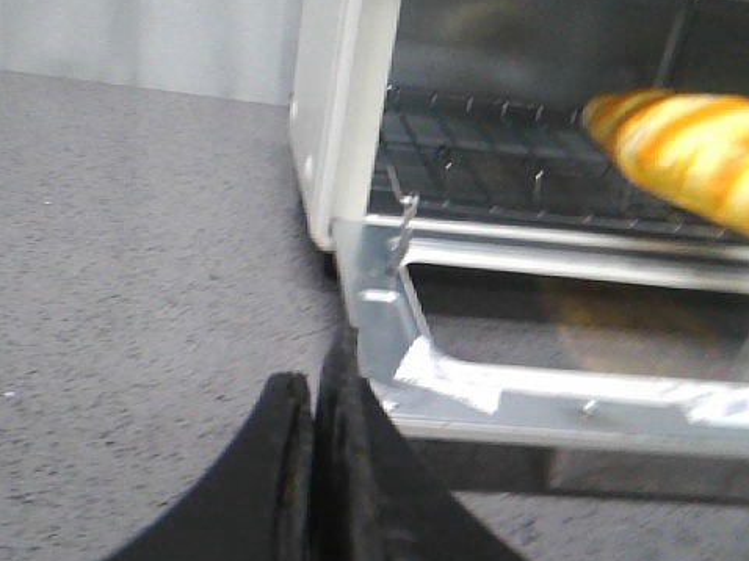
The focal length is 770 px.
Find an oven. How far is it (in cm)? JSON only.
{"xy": [538, 307], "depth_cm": 42.7}
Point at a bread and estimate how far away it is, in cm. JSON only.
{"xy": [712, 154], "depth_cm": 36.8}
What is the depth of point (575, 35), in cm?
59.7
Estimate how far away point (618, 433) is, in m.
0.276
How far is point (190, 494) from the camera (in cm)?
8.1
